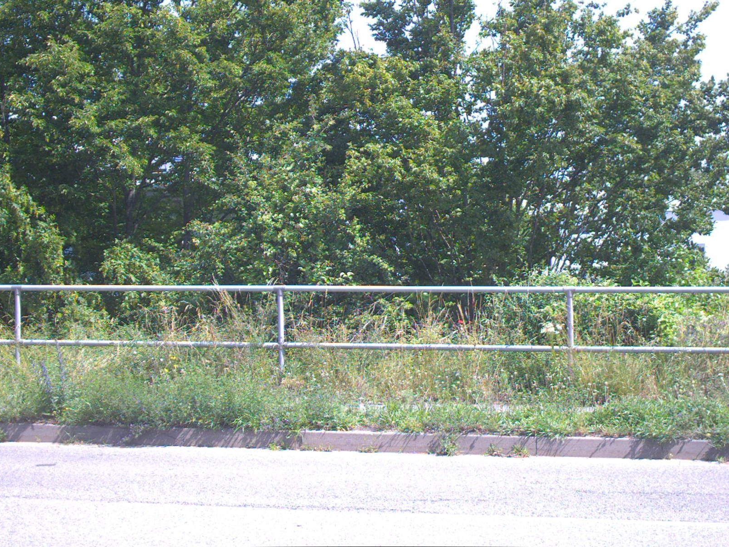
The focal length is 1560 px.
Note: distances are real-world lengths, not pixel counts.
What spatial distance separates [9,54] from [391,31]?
5.52 m

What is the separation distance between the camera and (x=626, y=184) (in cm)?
2039

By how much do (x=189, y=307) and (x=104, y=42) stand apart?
4.75 metres

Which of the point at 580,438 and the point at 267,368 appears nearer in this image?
the point at 580,438

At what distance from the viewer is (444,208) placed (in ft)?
58.5

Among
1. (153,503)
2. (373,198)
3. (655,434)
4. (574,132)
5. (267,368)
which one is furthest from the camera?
(574,132)

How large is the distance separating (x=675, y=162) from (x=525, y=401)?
4249mm

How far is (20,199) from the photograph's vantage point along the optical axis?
61.2 feet

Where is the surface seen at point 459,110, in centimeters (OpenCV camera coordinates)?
(112, -189, 1822)

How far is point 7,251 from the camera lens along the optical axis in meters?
21.5

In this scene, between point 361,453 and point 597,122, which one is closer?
point 361,453

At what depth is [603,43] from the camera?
18.1 meters

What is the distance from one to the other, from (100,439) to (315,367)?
3.33m

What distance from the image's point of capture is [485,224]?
17650 mm

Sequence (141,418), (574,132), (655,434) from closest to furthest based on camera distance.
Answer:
1. (655,434)
2. (141,418)
3. (574,132)

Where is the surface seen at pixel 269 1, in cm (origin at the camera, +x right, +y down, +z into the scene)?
(-121, -343, 1988)

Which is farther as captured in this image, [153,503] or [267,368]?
[267,368]

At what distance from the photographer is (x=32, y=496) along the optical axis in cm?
1001

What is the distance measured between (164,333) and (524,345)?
15.5 feet

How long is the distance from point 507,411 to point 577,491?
104 inches

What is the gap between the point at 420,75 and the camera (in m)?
18.5

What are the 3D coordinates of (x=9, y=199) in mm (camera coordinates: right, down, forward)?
(-4225, -872, 18627)

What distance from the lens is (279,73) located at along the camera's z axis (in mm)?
19696
